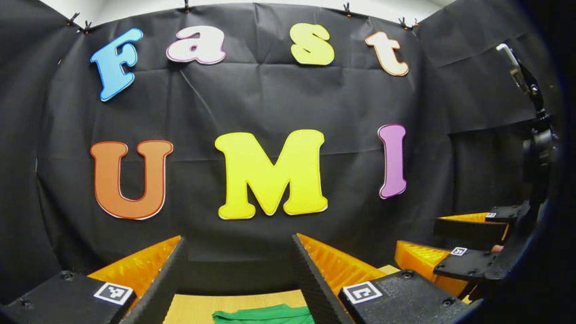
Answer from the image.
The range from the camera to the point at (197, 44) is 26.0 in.
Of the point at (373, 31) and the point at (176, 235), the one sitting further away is the point at (373, 31).
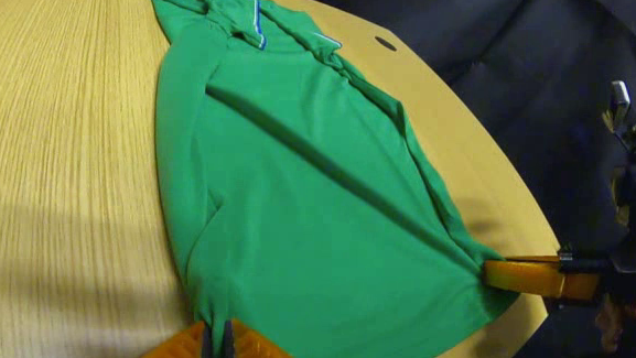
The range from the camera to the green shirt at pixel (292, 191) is 9.0 in.
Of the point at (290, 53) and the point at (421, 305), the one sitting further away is the point at (290, 53).
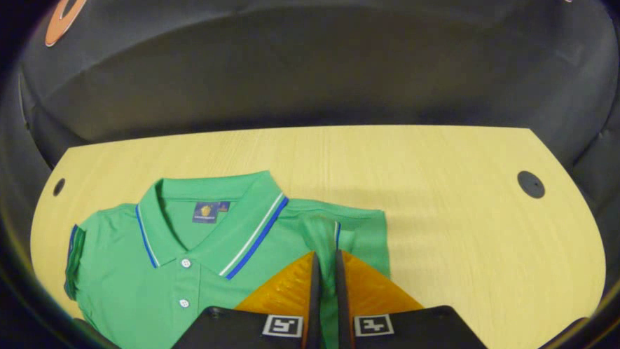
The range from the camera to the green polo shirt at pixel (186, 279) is 6.3 in.
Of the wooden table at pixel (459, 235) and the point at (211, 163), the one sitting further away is the point at (211, 163).
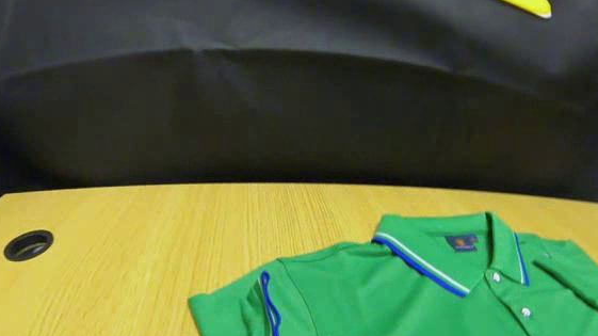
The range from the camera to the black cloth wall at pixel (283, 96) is 14.4 in.
